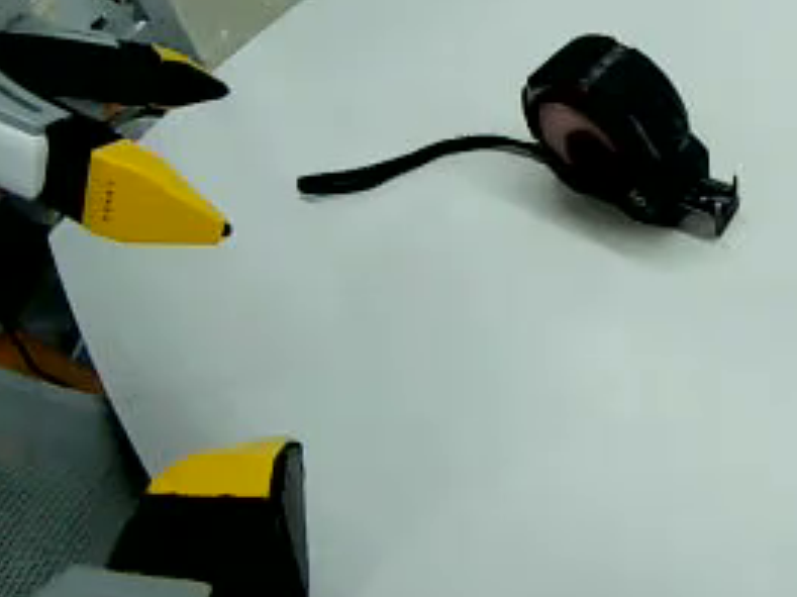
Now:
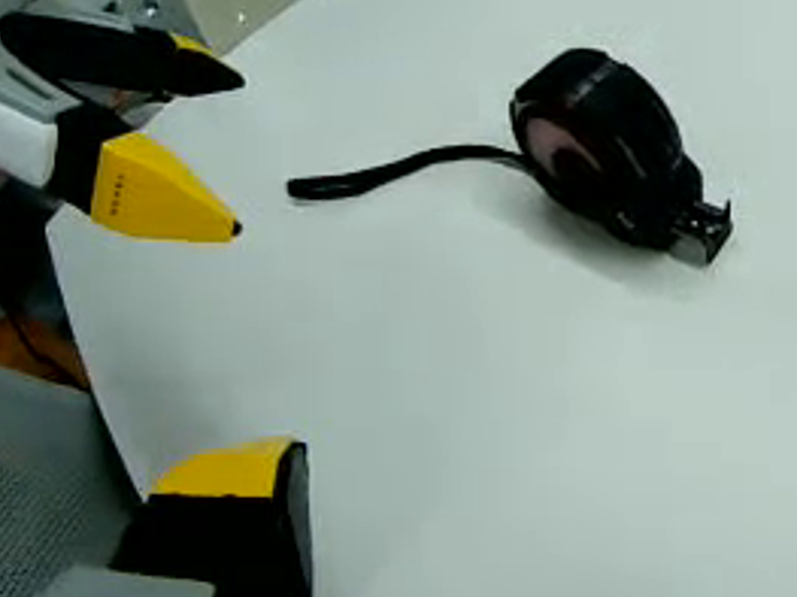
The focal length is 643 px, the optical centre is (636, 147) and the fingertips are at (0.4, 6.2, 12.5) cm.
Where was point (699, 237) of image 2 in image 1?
[708, 211]
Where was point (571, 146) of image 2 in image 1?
[585, 128]
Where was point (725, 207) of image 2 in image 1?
[732, 182]
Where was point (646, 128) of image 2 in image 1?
[657, 109]
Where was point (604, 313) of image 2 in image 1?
[611, 301]
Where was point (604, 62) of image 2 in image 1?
[614, 47]
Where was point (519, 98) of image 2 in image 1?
[532, 84]
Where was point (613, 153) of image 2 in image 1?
[627, 132]
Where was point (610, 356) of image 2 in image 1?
[616, 344]
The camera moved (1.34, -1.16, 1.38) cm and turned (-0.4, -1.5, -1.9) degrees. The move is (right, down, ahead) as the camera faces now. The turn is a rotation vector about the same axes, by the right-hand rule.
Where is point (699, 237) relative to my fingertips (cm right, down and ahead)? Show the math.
In image 1: (708, 211)
Lens distortion: small
Corrected for the turn = (708, 211) rotated by (0.4, 1.5, 1.9) degrees = (723, 209)
Disparity in y = 209 - 237 = -28 px
Pixels from centre = 209 - 147 = 62 px
Depth = (focal length * move down - pixels from centre * move ahead) / disparity = (643 * (-1.16) - 62 * 1.38) / (-28) = (-745.88 - 85.56) / (-28) = -831.44 / (-28) = 29.7 cm
Right of the camera = (x - centre x) * depth / focal length = (699 - 636) * 29.7 / 643 = 2.9 cm
Down from the camera = (y - centre y) * depth / focal length = (237 - 147) * 29.7 / 643 = 4.2 cm
Offset = (right, down, depth) - fingertips = (2.9, 4.2, 29.7) - (0.4, 6.2, 12.5) = (2.5, -2.0, 17.2) cm
Would the fingertips close on that exact spot? no
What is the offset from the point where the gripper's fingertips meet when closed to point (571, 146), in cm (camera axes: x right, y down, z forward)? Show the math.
In image 1: (585, 128)
Lens distortion: small
Corrected for the turn = (585, 128) rotated by (0.4, 1.5, 1.9) degrees = (603, 122)
Disparity in x = 603 - 571 = 32 px
Pixels from centre = 603 - 636 = -33 px
Depth = (focal length * move right - pixels from centre * move ahead) / disparity = (643 * 1.34 - (-33) * 1.38) / 32 = (861.62 - (-45.54)) / 32 = 907.16 / 32 = 28.3 cm
Right of the camera = (x - centre x) * depth / focal length = (571 - 636) * 28.3 / 643 = -2.9 cm
Down from the camera = (y - centre y) * depth / focal length = (146 - 147) * 28.3 / 643 = 0.0 cm
Offset = (right, down, depth) - fingertips = (-2.9, 0.0, 28.3) - (0.4, 6.2, 12.5) = (-3.3, -6.2, 15.8) cm
Would the fingertips close on that exact spot? no
